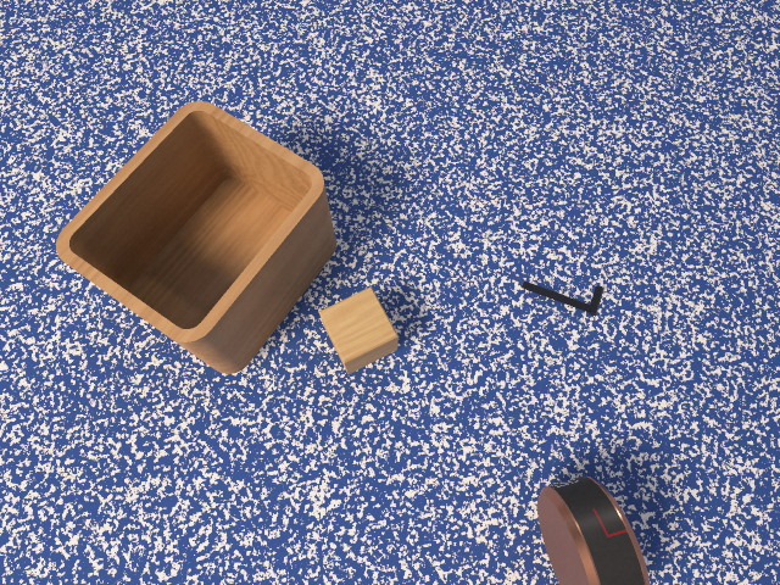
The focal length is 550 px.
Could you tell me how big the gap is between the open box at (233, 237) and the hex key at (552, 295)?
0.158 metres
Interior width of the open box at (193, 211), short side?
0.109 metres
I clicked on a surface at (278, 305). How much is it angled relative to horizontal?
90 degrees
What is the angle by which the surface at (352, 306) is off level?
0 degrees
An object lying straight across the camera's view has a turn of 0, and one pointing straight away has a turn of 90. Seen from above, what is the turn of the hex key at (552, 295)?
22 degrees
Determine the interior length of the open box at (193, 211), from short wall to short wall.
0.132 metres
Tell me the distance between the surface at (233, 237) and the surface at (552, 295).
0.268 metres
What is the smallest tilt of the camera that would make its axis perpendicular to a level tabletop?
20 degrees
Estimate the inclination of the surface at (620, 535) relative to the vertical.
77 degrees
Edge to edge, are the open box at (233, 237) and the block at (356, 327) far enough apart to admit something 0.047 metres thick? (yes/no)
no
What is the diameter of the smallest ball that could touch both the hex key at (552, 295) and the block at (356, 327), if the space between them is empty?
0.115 metres
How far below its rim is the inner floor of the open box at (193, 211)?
0.091 metres
